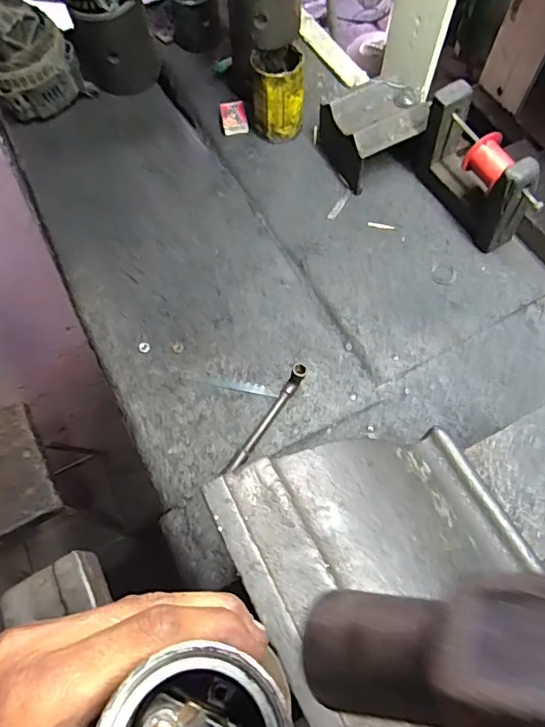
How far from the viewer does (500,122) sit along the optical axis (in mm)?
1080

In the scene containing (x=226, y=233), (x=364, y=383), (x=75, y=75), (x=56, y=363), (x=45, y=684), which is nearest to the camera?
(x=45, y=684)

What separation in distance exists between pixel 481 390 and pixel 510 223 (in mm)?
222

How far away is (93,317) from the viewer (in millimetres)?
660

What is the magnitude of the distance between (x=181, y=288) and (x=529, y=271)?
1.555 ft

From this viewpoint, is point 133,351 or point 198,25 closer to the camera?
point 133,351

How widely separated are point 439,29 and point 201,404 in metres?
0.72

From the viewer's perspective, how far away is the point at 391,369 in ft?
2.04

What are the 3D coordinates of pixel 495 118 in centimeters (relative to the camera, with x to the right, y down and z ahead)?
(48.8, -53.6, 108.7)

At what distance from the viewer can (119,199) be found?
0.76 meters

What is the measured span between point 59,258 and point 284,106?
0.39 meters

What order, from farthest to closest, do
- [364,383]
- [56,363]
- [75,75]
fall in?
[56,363] → [75,75] → [364,383]

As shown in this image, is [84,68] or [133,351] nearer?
[133,351]

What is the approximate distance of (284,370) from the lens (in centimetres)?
61.9

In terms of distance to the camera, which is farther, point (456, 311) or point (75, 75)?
point (75, 75)

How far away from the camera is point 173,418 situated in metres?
0.59

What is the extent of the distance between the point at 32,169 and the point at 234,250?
14.62 inches

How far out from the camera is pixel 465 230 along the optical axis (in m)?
0.70

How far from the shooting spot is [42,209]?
0.77 meters

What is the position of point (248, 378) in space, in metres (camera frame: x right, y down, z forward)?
(-0.030, 0.019, 0.617)

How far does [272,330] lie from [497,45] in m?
0.91

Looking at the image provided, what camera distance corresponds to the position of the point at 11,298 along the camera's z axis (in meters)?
1.72

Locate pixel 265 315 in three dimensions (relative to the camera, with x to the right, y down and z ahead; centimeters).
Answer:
(-0.9, -6.4, 66.1)
